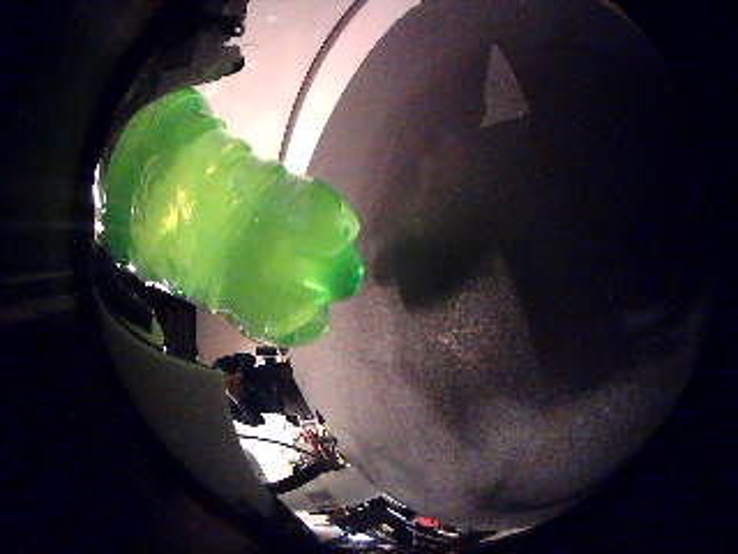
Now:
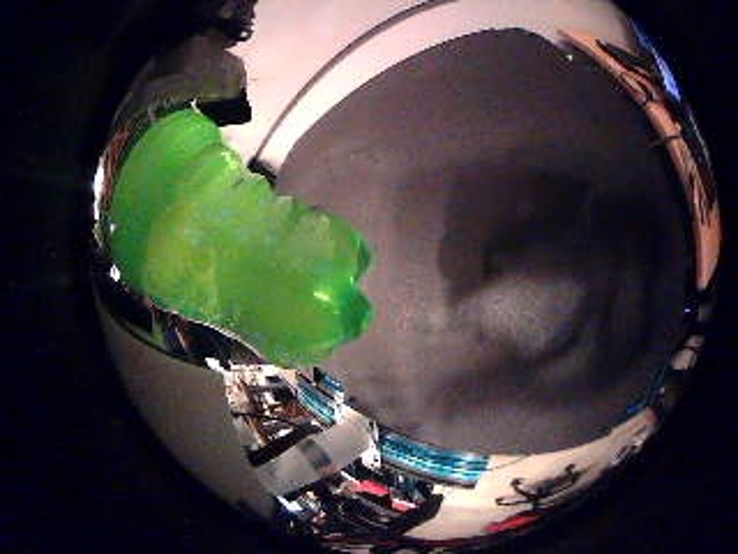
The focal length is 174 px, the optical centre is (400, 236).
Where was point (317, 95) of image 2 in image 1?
[294, 151]
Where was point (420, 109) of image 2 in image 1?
[346, 118]
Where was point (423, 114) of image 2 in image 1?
[347, 120]
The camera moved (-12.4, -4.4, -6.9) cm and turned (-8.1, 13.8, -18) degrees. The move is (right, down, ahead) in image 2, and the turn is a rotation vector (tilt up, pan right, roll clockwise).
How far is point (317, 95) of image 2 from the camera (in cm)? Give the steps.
Match in image 1: (294, 151)
Lens distortion: too large to triangulate
Estimated depth ≈ 57.7 cm
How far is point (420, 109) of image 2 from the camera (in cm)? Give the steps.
Match in image 1: (346, 118)
Lens distortion: too large to triangulate
Estimated depth ≈ 29.9 cm
